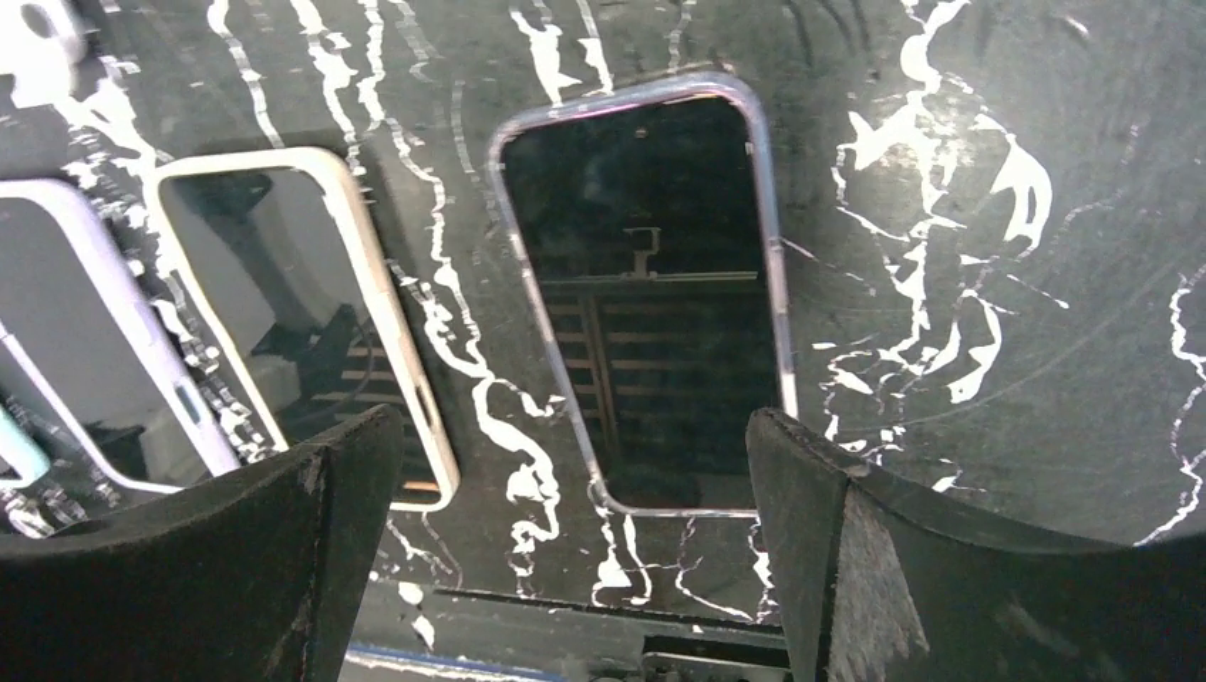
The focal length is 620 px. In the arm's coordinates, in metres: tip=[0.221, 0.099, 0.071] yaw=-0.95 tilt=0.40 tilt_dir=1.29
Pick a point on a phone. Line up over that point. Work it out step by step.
Phone: pixel (262, 220)
Where the gripper would land: (619, 315)
Gap right in the picture ~ -0.122 m
Gap up in the picture ~ 0.021 m
Picture right, in the arm's axes = (cos(yaw), sin(yaw)) = (cos(-0.95), sin(-0.95)) = (0.582, -0.813)
Picture up, in the arm's axes = (-sin(yaw), cos(yaw)) = (0.813, 0.582)
Move = gap right * picture right + gap up * picture up = -0.122 * (0.582, -0.813) + 0.021 * (0.813, 0.582) = (-0.054, 0.111) m
New position = tip + move = (0.221, 0.099) + (-0.054, 0.111) = (0.167, 0.210) m
Distance to move = sqrt((-0.054)**2 + 0.111**2) = 0.123 m
Lined up to begin with (within 0.02 m)? 0.123 >= 0.02, so no
